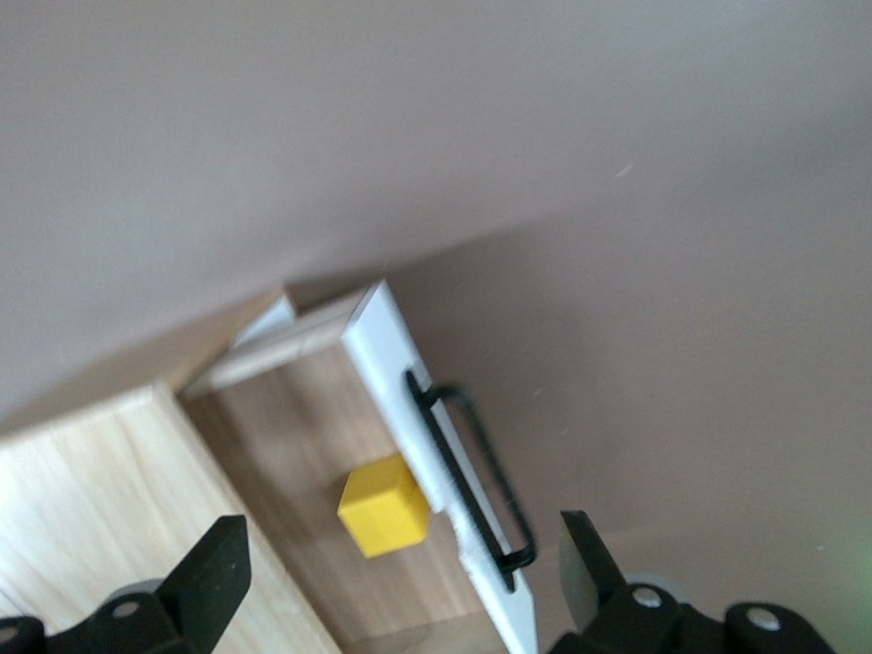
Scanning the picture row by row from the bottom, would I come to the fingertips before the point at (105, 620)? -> No.
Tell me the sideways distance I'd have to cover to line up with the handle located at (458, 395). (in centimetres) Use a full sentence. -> The side offset from the fingertips to the handle located at (458, 395) works out to 2.6 centimetres right.
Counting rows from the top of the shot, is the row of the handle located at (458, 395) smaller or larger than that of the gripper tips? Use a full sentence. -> The row number is smaller for the handle located at (458, 395).
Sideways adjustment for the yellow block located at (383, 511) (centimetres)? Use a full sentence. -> Lining my fingers up with the yellow block located at (383, 511) takes a sideways move of 2.7 centimetres left.
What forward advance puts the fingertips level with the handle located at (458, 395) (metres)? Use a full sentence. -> Depth-wise, along the approach, the handle located at (458, 395) lies in front of the fingers by 0.203 metres.
